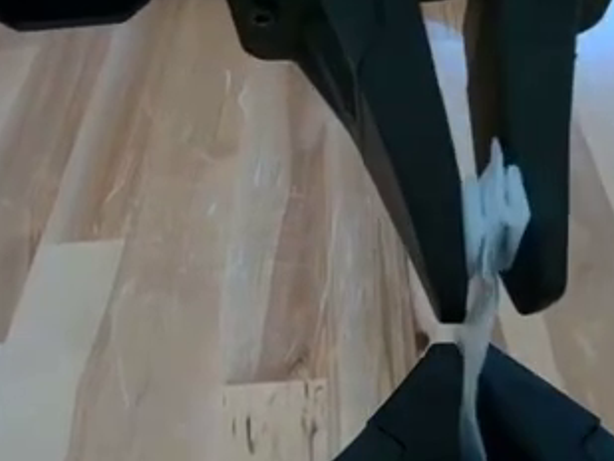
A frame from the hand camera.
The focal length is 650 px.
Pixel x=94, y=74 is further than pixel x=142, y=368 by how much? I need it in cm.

13.5

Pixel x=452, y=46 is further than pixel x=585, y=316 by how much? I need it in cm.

12.5

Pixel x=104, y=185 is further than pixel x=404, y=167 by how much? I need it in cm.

23.5

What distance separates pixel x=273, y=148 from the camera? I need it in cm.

33.3

